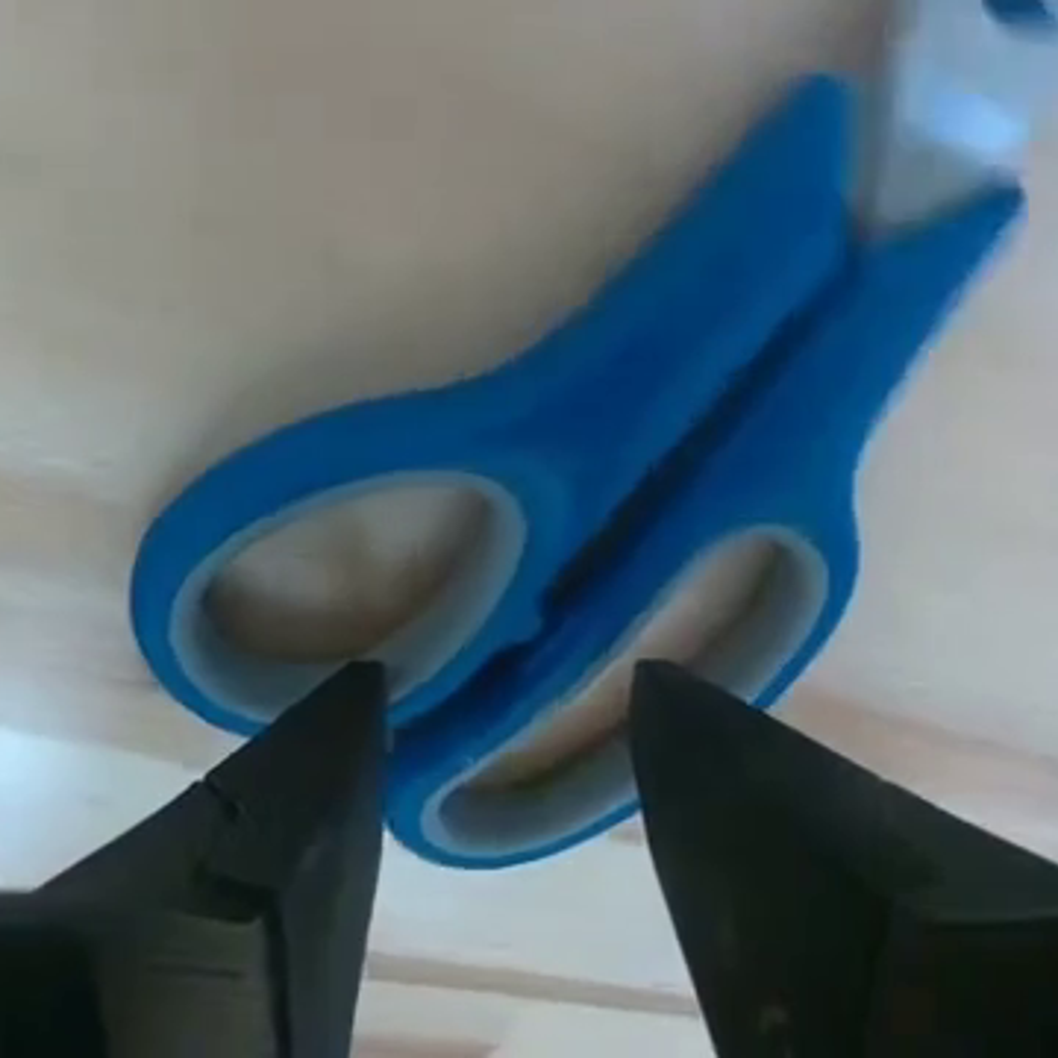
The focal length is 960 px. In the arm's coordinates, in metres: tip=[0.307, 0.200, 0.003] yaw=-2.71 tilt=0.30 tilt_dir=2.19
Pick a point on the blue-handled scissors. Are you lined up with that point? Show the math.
Blue-handled scissors: pixel (571, 598)
Going straight down, the gripper lands at: (507, 677)
Gap right in the picture ≈ 0.007 m
Gap up in the picture ≈ 0.010 m
Picture right, in the arm's axes = (cos(yaw), sin(yaw)) = (cos(-2.71), sin(-2.71)) = (-0.908, -0.418)
Picture up, in the arm's axes = (-sin(yaw), cos(yaw)) = (0.418, -0.908)
Move = gap right · picture right + gap up · picture up = 0.007 · (-0.908, -0.418) + 0.010 · (0.418, -0.908) = (-0.002, -0.012) m
New position = tip + move = (0.307, 0.200) + (-0.002, -0.012) = (0.305, 0.188) m
Distance to move = √((-0.002)² + (-0.012)²) = 0.012 m
Lined up (within 0.02 m)? 0.012 < 0.02, so yes
